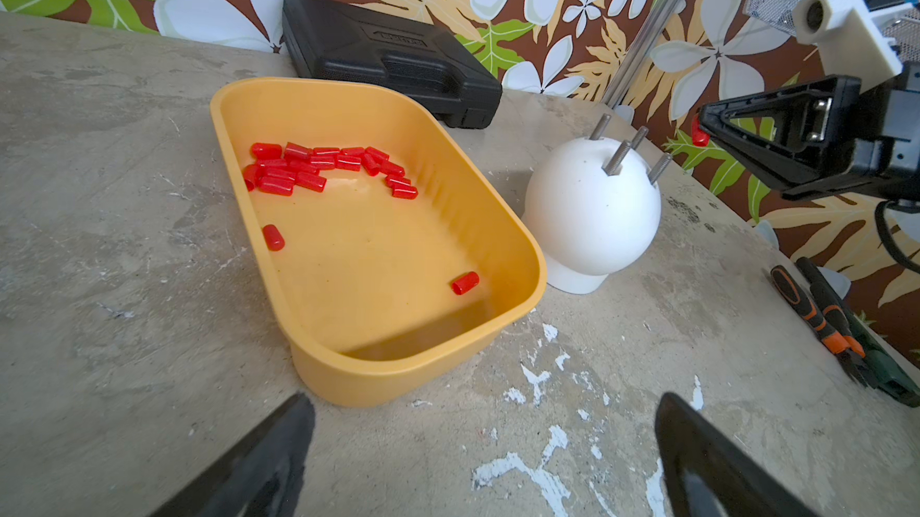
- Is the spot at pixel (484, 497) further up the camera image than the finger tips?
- no
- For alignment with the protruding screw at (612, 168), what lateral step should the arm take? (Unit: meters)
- right: 0.096 m
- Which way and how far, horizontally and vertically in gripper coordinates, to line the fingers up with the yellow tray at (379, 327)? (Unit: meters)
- left: 0.072 m, down: 0.077 m
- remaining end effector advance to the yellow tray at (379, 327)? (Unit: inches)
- 4.4 in
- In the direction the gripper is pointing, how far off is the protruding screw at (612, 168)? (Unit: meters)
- 0.197 m
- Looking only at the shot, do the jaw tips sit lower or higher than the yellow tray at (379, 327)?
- lower
